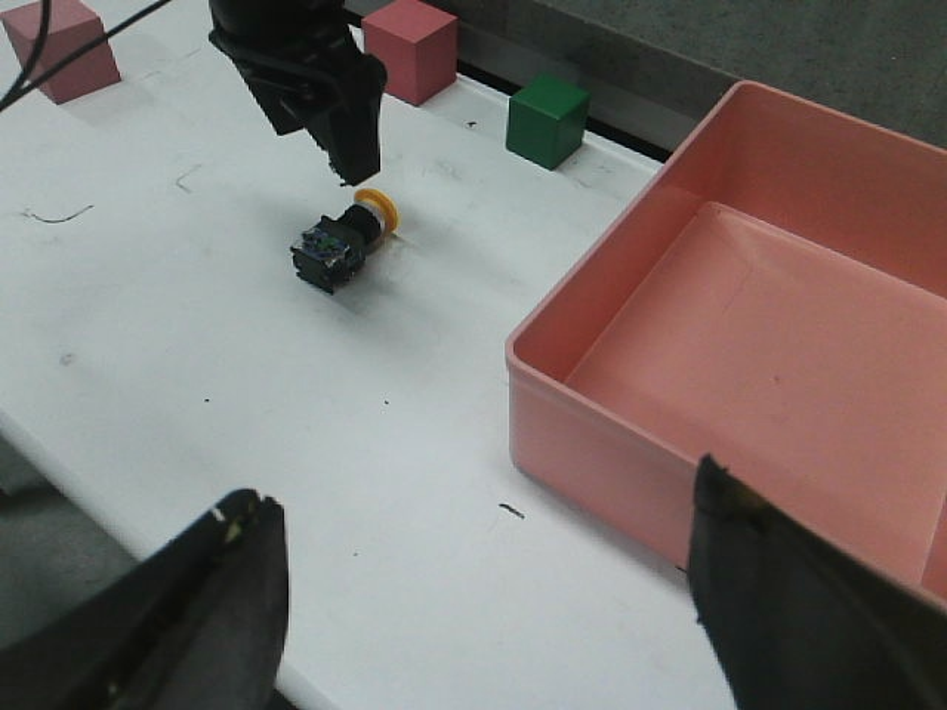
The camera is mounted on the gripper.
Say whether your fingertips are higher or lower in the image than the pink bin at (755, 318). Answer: lower
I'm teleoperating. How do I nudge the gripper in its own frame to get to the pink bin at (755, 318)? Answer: right: 7.6in, down: 3.7in, forward: 15.0in
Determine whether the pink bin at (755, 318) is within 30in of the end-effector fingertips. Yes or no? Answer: yes
